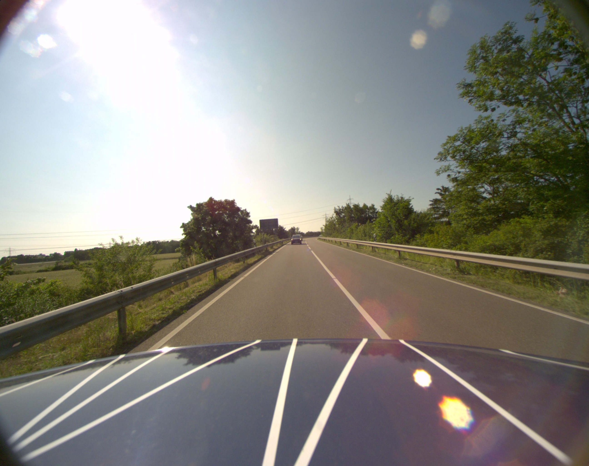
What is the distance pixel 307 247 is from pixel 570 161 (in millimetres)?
20089

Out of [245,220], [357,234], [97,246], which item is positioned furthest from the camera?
[357,234]

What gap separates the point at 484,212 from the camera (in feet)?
63.3

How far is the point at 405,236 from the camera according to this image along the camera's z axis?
51.7 feet

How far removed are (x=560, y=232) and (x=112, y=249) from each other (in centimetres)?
1819

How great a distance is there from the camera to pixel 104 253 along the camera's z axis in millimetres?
10912

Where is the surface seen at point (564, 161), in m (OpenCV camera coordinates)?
(9.06, -2.47, 6.97)

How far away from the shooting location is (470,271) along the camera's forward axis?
27.5 feet

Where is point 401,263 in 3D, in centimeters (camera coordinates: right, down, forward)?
(518, 138, 1008)

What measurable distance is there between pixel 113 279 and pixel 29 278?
5601 centimetres

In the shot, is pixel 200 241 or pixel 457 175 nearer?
pixel 457 175

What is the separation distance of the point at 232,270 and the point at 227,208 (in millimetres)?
11991

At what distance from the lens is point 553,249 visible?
6.54m

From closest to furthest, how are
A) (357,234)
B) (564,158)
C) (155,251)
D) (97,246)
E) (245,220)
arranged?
(564,158), (97,246), (155,251), (245,220), (357,234)

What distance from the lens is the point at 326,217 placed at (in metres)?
62.3

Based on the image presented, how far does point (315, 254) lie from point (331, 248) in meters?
6.56

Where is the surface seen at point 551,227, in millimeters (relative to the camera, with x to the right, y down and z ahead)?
(8264, -248, 6688)

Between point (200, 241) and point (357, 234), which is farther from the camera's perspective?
point (357, 234)

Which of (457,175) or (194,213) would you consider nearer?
(457,175)

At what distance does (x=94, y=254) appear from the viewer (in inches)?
424

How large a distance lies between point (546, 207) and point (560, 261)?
3859 millimetres

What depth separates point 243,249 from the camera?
1077 inches

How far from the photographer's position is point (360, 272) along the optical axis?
27.9 ft
